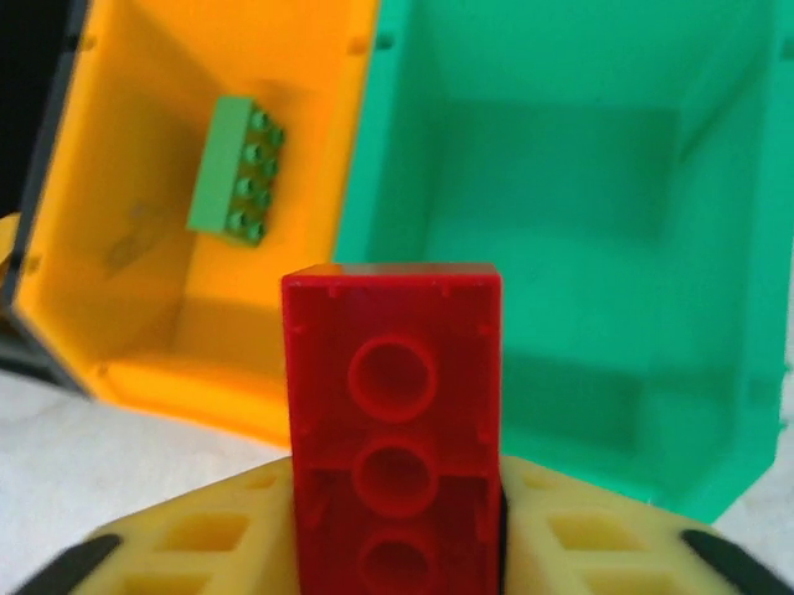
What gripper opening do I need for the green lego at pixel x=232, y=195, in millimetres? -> 34mm.
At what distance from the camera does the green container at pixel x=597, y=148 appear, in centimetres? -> 20.4cm.
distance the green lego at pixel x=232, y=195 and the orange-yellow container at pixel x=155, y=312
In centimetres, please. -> 7.1cm.
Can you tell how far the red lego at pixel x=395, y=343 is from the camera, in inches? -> 2.6in.
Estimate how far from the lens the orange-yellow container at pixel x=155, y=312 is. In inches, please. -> 9.2in.
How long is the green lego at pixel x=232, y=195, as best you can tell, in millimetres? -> 63mm.
